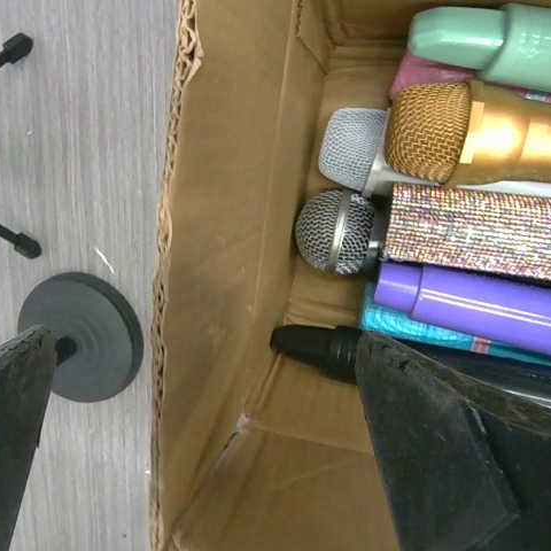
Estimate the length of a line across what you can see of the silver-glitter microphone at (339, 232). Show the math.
Actual size ≈ 4.7 cm
Opposite edges: (339, 191), (339, 273)
Size in pixels = 273 − 191 = 82 px
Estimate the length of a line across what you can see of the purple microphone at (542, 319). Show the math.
Actual size ≈ 3.1 cm
Opposite edges: (536, 351), (549, 290)
Size in pixels = √((549 − 536)² + (351 − 290)²) = 62 px
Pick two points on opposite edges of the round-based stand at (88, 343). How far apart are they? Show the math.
Actual size ≈ 10.5 cm
Opposite edges: (51, 278), (117, 392)
Size in pixels = √((117 − 51)² + (392 − 278)²) = 132 px
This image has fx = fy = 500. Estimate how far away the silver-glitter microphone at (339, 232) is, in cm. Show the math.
Distance from the camera = focal length × actual size / size in pixels = 500 × 4.7 / 82 = 28.7 cm
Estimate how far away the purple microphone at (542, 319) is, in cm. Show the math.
Distance from the camera = focal length × actual size / size in pixels = 500 × 3.1 / 62 = 25.0 cm
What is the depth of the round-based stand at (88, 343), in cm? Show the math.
Distance from the camera = focal length × actual size / size in pixels = 500 × 10.5 / 132 = 39.8 cm
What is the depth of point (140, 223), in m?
0.371
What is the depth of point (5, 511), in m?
0.113
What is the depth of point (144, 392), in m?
0.408
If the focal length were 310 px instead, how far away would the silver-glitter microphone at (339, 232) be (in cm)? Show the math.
Distance from the camera = focal length × actual size / size in pixels = 310 × 4.7 / 82 = 17.8 cm
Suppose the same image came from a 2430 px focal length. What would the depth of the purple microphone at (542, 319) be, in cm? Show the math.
Distance from the camera = focal length × actual size / size in pixels = 2430 × 3.1 / 62 = 121.5 cm
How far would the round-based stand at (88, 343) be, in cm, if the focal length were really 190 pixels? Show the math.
Distance from the camera = focal length × actual size / size in pixels = 190 × 10.5 / 132 = 15.1 cm
